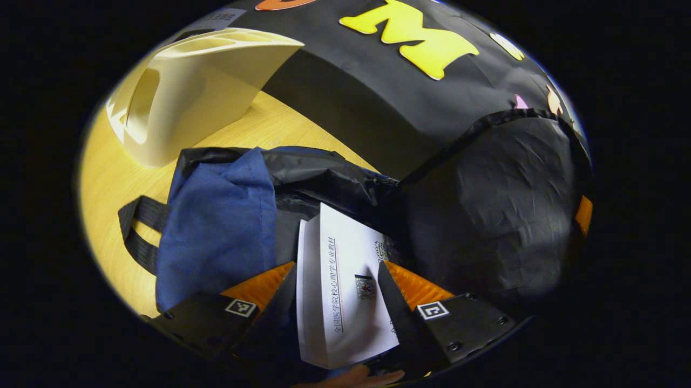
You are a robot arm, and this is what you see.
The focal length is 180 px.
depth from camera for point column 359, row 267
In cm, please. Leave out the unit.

13.4

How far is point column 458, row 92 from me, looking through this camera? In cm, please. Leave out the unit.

30.9

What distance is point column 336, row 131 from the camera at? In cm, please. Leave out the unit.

45.1

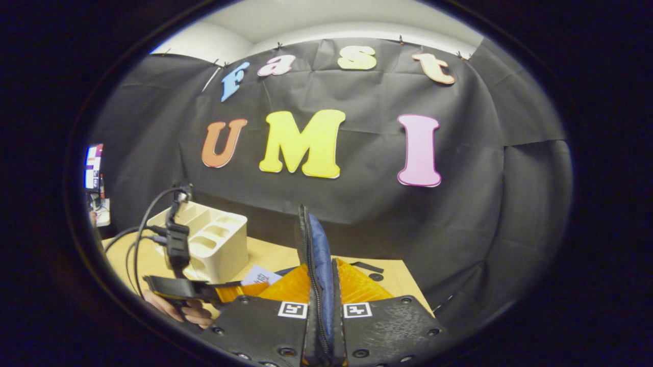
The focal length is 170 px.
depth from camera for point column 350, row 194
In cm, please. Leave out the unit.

59.9

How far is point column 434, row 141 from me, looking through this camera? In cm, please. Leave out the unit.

45.8

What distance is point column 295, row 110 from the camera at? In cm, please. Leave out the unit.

63.1

